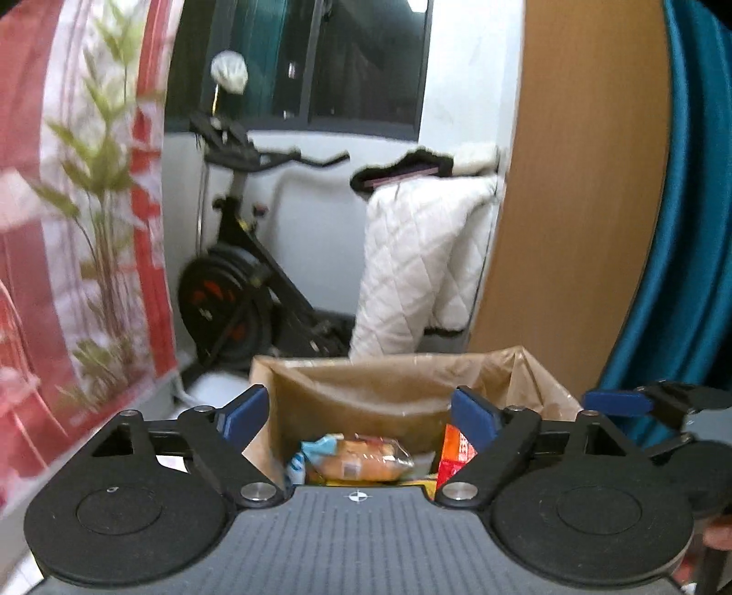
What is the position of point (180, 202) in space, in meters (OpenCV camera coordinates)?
(-0.705, -0.397, 1.192)

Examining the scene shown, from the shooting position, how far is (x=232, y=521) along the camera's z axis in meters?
0.05

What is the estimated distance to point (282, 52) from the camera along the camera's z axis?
55.04 inches

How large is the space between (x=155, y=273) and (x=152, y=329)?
16.5 cm

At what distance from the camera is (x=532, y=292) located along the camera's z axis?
64.4 cm

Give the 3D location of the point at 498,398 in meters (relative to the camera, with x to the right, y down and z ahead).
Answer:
(0.177, 0.121, 0.385)

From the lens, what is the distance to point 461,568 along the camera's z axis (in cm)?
3.8

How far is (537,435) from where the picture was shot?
0.08 m

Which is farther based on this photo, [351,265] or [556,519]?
[351,265]

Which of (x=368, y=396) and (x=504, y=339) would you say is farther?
(x=504, y=339)

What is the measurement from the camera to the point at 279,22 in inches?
52.30

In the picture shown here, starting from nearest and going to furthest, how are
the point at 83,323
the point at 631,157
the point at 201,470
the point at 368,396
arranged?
the point at 201,470 → the point at 368,396 → the point at 631,157 → the point at 83,323

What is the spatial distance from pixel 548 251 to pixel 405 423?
47.6 centimetres

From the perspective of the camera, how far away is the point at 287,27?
133.4 cm

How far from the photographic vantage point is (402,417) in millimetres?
364

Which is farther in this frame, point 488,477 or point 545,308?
point 545,308

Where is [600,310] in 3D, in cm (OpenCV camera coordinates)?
(53.4, 1.8, 60.6)

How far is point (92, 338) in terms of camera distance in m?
0.65

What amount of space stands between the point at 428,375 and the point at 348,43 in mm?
1652

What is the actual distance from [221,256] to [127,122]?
1.807 feet

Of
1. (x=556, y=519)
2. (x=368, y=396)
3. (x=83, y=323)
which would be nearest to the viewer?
(x=556, y=519)

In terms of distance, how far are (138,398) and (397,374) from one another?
854mm

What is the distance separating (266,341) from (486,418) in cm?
110.9
